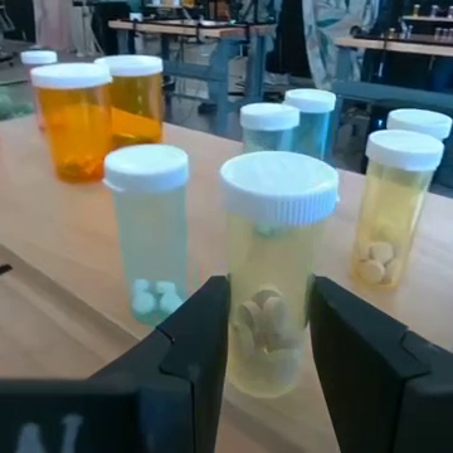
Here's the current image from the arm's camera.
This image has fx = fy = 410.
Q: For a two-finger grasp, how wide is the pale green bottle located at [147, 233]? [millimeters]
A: Looks like 24 mm.
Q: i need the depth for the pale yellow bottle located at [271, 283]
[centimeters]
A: It's roughly 10.1 cm from the lens.
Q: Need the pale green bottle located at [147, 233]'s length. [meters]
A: Best guess, 0.067 m.
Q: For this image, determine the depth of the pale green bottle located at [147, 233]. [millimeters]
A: The pale green bottle located at [147, 233] sits about 136 mm away.
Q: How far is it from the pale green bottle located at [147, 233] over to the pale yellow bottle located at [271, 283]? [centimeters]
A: Estimated: 5.3 cm.
